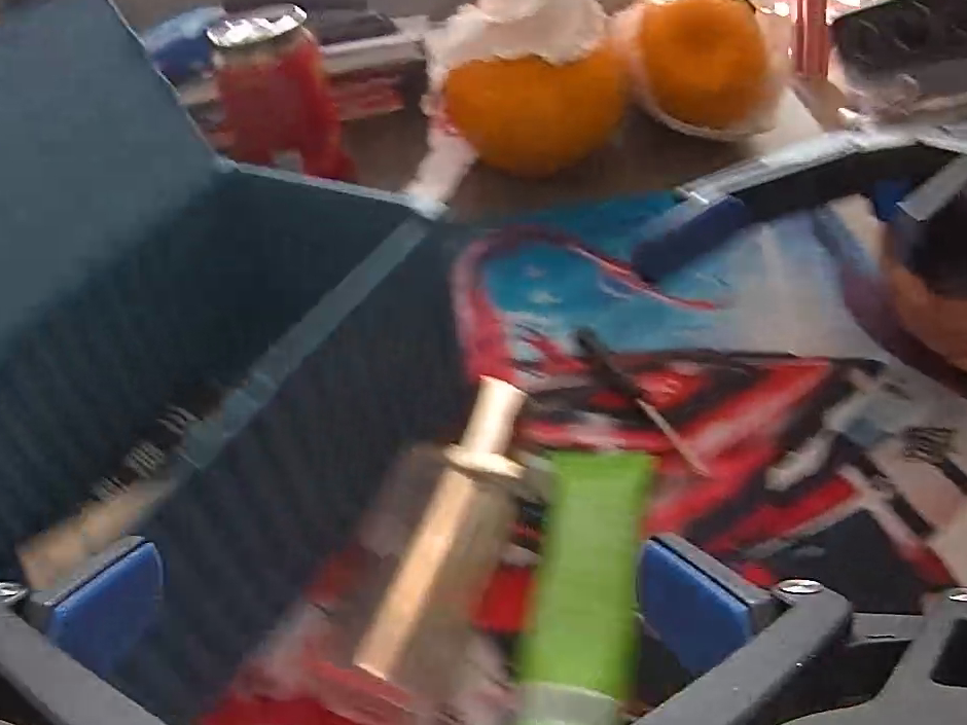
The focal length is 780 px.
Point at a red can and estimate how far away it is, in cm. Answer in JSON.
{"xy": [284, 92], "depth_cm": 40.8}
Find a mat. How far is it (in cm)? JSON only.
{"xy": [760, 390], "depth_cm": 29.8}
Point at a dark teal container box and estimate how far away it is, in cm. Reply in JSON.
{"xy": [10, 306], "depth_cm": 26.4}
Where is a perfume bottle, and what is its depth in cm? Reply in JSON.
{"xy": [454, 551], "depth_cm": 23.9}
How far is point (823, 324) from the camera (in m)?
0.32
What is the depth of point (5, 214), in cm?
26.3
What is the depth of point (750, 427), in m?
0.29
